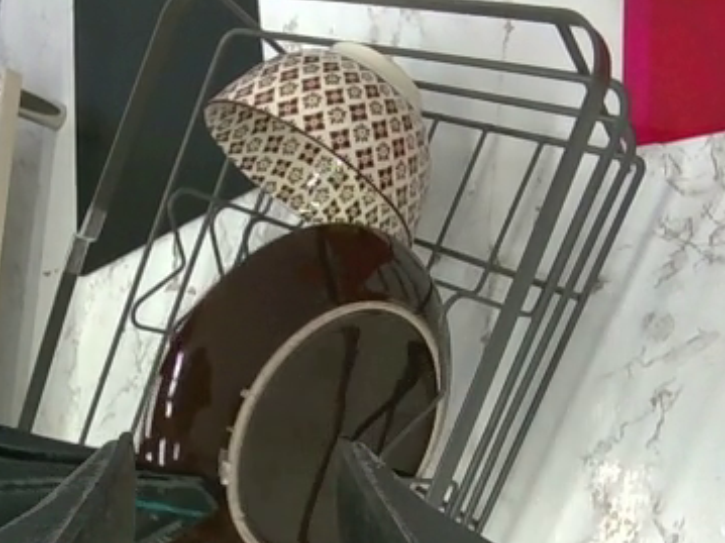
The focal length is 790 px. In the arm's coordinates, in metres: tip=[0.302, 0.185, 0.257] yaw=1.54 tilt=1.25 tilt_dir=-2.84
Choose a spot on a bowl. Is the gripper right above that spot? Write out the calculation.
Bowl: at (318, 346)
Going straight down, the gripper lands at: (663, 503)
Offset right in the image ≈ -0.068 m
Offset up in the image ≈ 0.053 m
Image right, in the arm's axes = (cos(yaw), sin(yaw)) = (cos(1.54), sin(1.54)) = (0.031, 1.000)
Image up, in the arm's axes = (-sin(yaw), cos(yaw)) = (-1.000, 0.031)
Move = offset right × image right + offset up × image up = -0.068 × (0.031, 1.000) + 0.053 × (-1.000, 0.031) = (-0.055, -0.066) m
Goal = tip + move = (0.302, 0.185) + (-0.055, -0.066) = (0.247, 0.119) m
Distance to move = √((-0.055)² + (-0.066)²) = 0.086 m
Lined up (within 0.02 m)? 0.086 ≥ 0.02, so no
